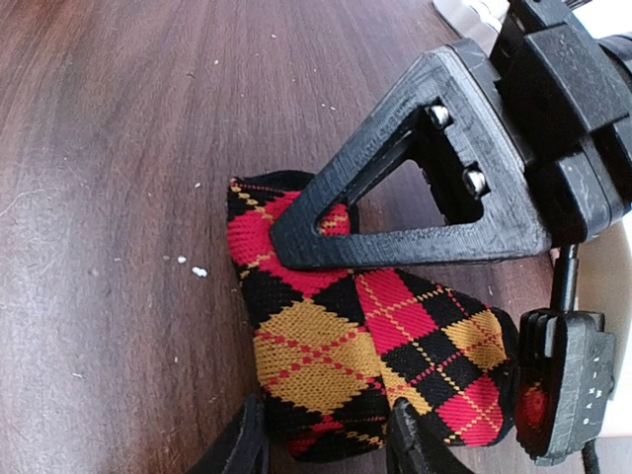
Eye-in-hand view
### Farther one, the surface at <340, 262> or the surface at <300, 174>?
(A) the surface at <340, 262>
(B) the surface at <300, 174>
B

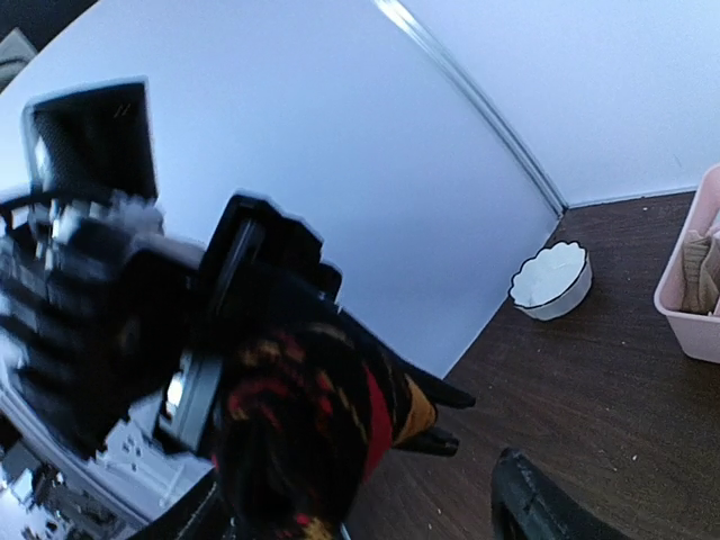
### Farther one, the surface at <512, 268> or the surface at <102, 475>?
(A) the surface at <102, 475>
(B) the surface at <512, 268>
B

